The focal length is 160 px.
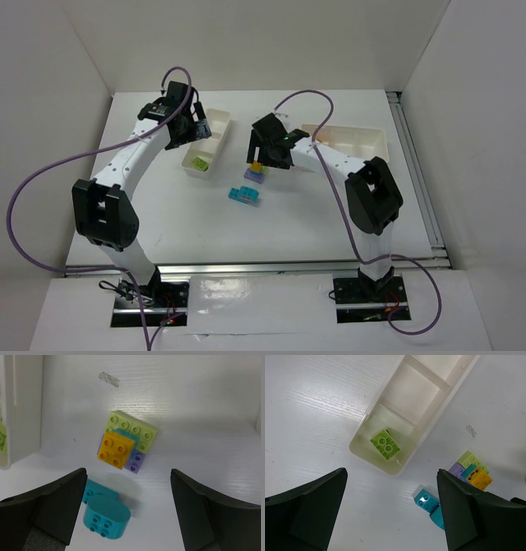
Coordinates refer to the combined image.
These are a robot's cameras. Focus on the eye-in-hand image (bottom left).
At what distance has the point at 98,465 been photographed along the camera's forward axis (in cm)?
25.0

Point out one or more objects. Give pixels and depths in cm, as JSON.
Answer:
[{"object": "yellow brick", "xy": [117, 450], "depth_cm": 17.0}]

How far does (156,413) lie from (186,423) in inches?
1.59

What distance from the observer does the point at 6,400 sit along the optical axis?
0.187 meters

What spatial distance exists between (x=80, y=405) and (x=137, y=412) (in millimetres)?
84

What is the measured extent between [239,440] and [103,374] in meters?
0.191

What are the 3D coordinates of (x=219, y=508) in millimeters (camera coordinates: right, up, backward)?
(34, -23, -63)

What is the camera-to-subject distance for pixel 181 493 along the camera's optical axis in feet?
0.375

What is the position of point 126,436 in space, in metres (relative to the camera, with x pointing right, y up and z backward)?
(-0.009, 0.017, -0.186)

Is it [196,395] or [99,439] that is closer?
[196,395]

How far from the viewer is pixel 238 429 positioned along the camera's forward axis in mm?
187

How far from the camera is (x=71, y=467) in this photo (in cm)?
26.5

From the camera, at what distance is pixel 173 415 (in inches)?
7.95

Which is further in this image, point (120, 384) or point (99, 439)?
point (99, 439)

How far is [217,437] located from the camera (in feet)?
0.641

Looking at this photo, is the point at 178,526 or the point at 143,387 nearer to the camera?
the point at 143,387

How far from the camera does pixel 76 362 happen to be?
21.5cm
